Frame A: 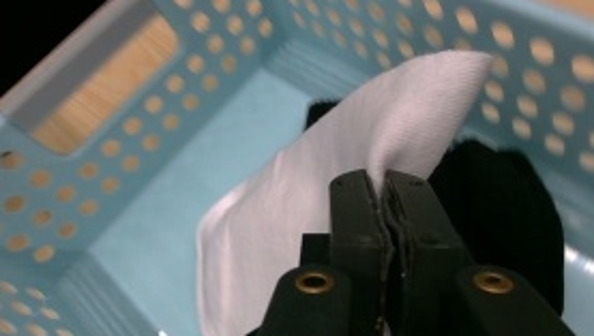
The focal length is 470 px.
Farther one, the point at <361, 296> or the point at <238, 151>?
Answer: point at <238, 151>
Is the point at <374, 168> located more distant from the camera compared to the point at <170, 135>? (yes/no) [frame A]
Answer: No.
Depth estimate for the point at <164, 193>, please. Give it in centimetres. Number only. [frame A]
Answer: 25.9
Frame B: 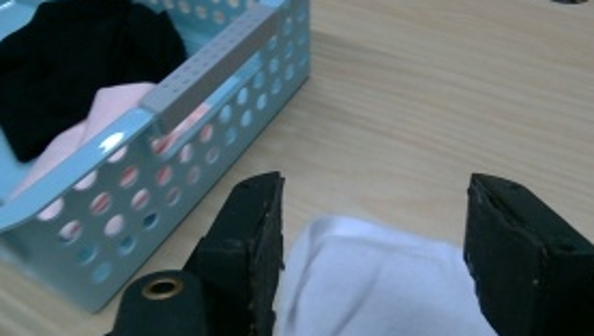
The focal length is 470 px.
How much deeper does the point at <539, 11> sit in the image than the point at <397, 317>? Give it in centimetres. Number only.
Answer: 17.2
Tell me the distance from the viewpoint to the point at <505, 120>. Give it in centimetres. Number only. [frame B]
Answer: 27.3
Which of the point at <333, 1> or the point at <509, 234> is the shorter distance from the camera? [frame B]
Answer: point at <509, 234>
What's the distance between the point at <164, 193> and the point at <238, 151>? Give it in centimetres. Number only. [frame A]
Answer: 4.7
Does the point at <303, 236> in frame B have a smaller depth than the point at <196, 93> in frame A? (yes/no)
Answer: Yes.
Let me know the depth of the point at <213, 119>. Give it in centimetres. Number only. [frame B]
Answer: 22.6
